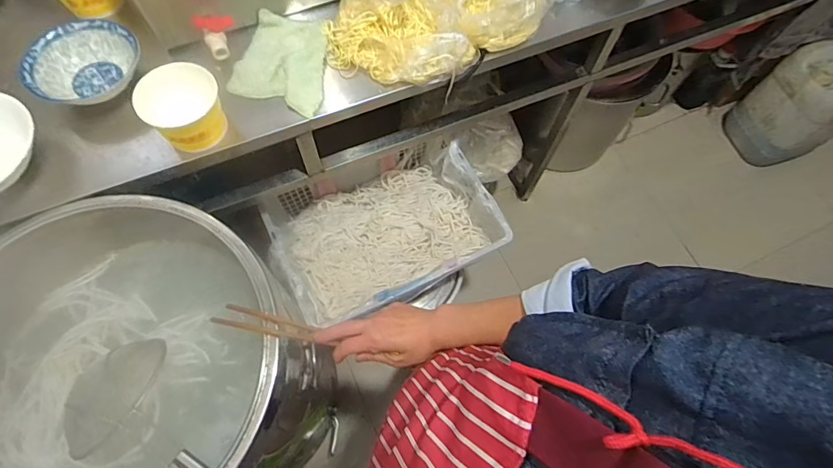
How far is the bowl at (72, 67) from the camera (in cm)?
76.5
